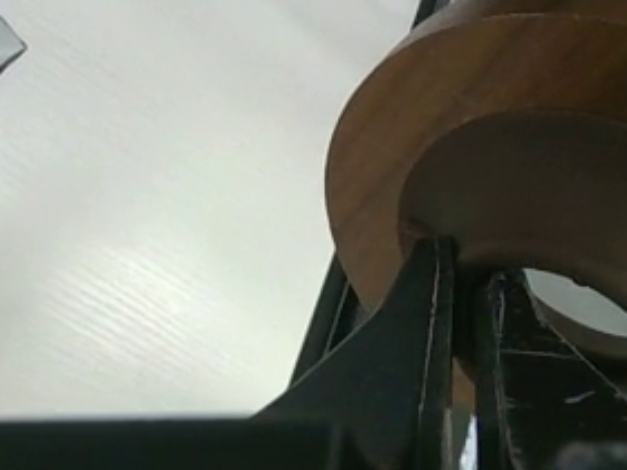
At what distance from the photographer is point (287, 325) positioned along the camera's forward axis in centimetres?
54.1

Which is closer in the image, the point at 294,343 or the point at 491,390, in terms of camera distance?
the point at 491,390

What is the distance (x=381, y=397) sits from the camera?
3.36 inches

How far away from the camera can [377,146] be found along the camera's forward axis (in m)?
0.14

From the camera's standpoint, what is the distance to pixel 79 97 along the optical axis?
489 millimetres

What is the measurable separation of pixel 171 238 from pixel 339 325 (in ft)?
0.41

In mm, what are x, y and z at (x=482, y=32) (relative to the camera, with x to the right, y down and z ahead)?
(23, -28, 118)

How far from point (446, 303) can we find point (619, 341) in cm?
4.3

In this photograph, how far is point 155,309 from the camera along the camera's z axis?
49.0cm

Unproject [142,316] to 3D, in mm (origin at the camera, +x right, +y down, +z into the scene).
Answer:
(-88, 42, 485)

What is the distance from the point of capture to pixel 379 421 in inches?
3.08

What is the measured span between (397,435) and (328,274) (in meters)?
0.49

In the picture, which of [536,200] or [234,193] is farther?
[234,193]

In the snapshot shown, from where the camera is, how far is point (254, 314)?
52.8cm

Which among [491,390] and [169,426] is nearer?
[169,426]

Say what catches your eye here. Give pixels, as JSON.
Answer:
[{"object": "brown wooden ring", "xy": [625, 189]}]

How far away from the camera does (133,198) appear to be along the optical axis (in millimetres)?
496

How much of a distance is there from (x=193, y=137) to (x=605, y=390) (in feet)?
1.51
